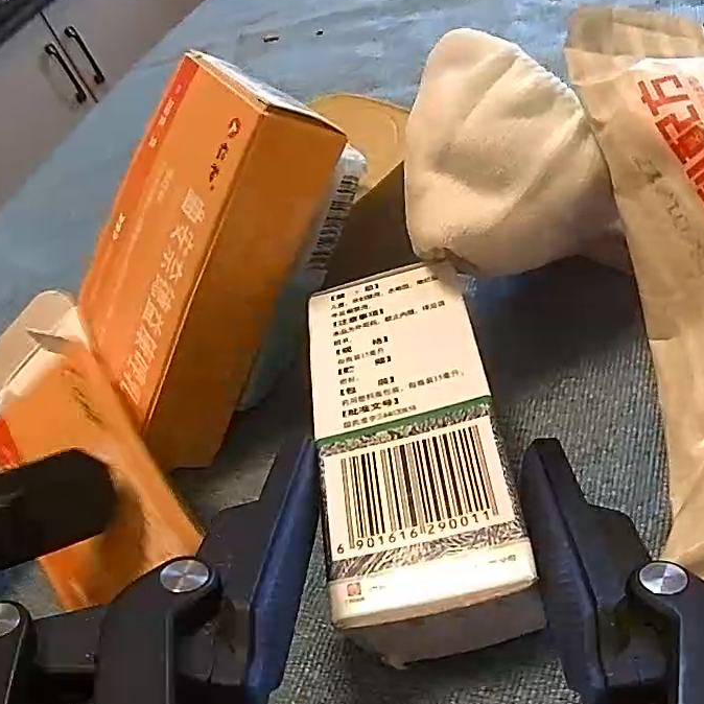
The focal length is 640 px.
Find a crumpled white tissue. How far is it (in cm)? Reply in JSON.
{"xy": [490, 162], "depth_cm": 12.9}
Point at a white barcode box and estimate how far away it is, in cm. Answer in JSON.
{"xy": [417, 422], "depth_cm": 11.4}
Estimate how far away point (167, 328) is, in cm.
14.0
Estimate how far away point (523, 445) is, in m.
0.140
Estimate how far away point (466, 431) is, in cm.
11.0
